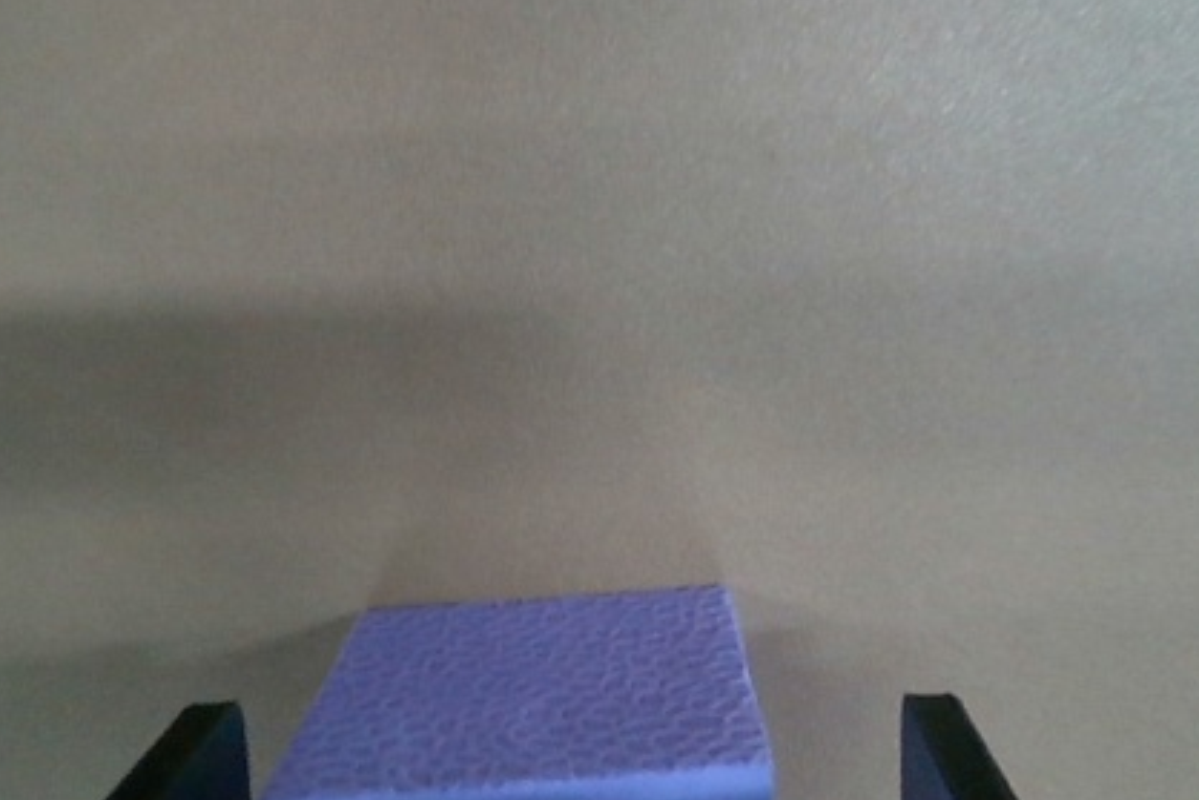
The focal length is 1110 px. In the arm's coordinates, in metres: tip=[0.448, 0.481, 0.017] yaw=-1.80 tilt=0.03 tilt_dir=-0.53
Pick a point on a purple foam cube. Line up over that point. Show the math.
Purple foam cube: pixel (517, 798)
Spot straight below the gripper: (576, 718)
Error right in the image ≈ -0.004 m
Error up in the image ≈ 0.009 m (as if seen from straight overhead; perspective puts the point's pixel below the landing spot)
Image right, in the arm's axes = (cos(yaw), sin(yaw)) = (cos(-1.80), sin(-1.80)) = (-0.227, -0.974)
Image up, in the arm's axes = (-sin(yaw), cos(yaw)) = (0.974, -0.227)
Move = error right × image right + error up × image up = -0.004 × (-0.227, -0.974) + 0.009 × (0.974, -0.227) = (0.010, 0.002) m
Goal = tip + move = (0.448, 0.481) + (0.010, 0.002) = (0.458, 0.483) m
Distance to move = √(0.010² + 0.002²) = 0.010 m
Lined up already (within 0.02 m)? 0.010 < 0.02, so yes
